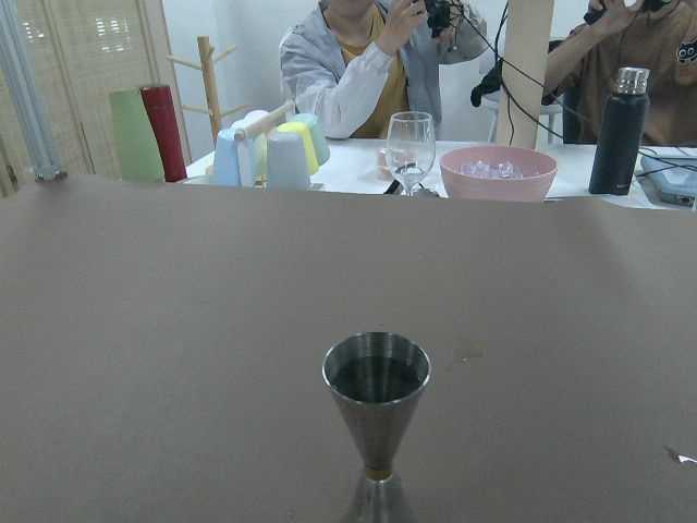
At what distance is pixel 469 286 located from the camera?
49.9 centimetres

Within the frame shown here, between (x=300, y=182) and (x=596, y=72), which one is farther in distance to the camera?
(x=596, y=72)

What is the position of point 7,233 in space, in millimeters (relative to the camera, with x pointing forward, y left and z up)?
(657, 446, 40)

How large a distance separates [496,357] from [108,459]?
28.7 centimetres

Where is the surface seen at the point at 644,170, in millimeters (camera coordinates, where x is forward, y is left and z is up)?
(1046, -610, 194)

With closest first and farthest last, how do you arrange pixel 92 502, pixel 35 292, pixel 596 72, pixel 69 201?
pixel 92 502 < pixel 35 292 < pixel 69 201 < pixel 596 72

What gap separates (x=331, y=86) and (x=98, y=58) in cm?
83.6

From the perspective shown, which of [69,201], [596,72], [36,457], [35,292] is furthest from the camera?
[596,72]

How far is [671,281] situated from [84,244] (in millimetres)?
651

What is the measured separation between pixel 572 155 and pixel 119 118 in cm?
98.6

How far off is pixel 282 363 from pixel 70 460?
15.7 cm

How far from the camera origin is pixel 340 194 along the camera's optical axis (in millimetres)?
736

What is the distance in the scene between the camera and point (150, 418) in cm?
35.7

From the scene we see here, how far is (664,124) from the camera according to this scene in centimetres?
147.1

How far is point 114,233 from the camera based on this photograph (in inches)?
25.39

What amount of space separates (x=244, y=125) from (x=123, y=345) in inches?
21.22

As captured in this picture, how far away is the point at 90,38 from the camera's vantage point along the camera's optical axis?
1.594 meters

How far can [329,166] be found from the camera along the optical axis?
3.970 ft

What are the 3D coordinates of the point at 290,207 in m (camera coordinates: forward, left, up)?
(0.701, 0.081, 0.079)

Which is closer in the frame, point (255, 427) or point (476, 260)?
point (255, 427)

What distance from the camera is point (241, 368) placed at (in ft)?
1.318

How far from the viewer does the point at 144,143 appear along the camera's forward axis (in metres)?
0.856

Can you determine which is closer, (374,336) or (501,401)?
(374,336)
